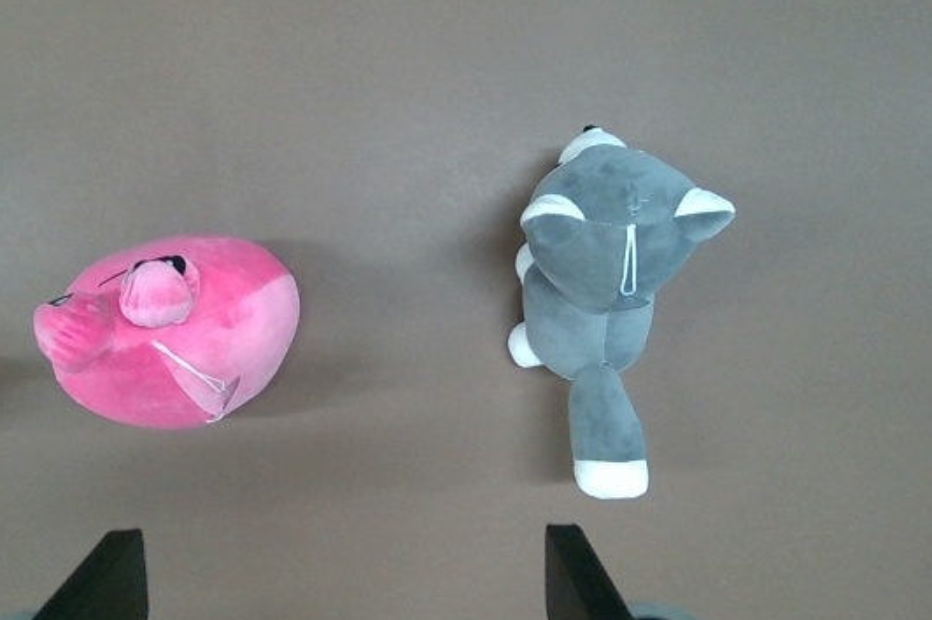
To line the gripper up with the plush at pixel 170,331, it needs to move 13 centimeters left.
Along the gripper's pointing direction, the plush at pixel 170,331 lies ahead of the fingertips by 29 centimeters.
